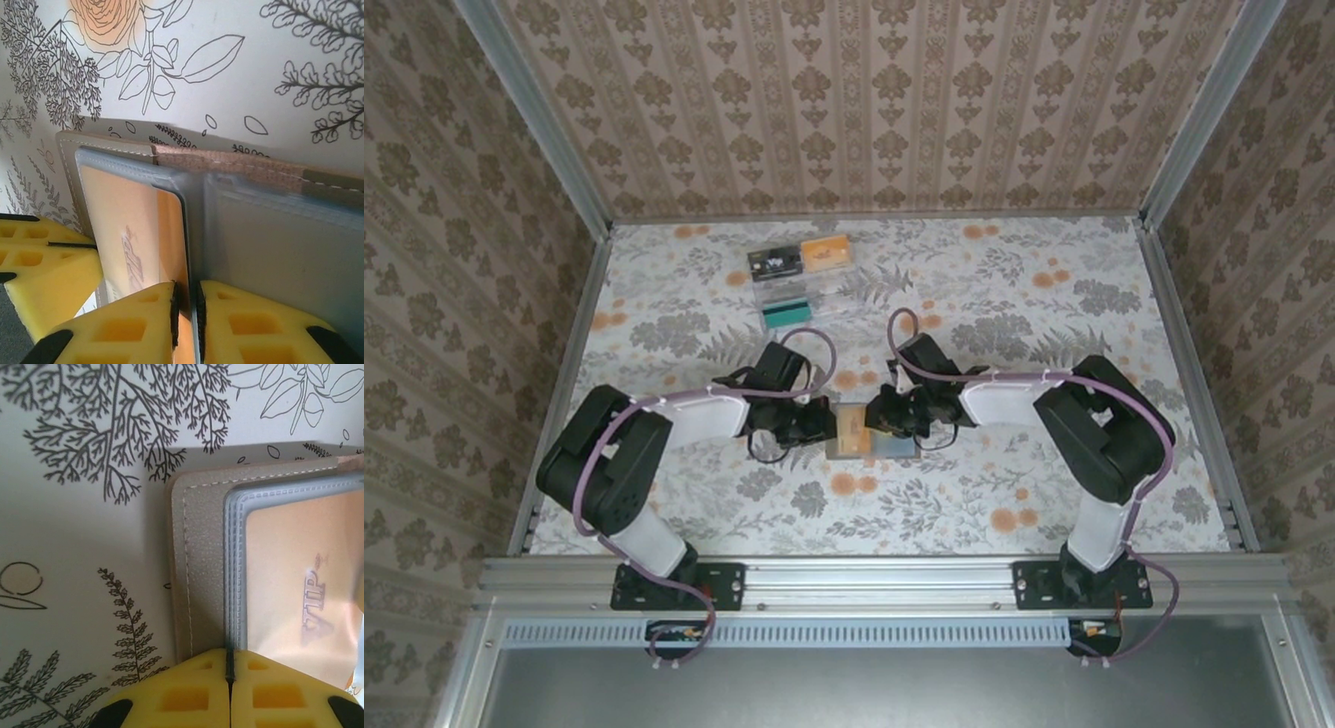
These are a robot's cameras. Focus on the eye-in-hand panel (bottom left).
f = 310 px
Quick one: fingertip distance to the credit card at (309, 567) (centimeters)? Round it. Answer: Around 4 cm
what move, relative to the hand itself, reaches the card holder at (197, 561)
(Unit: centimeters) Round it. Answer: 1 cm to the left; 4 cm up; 0 cm forward
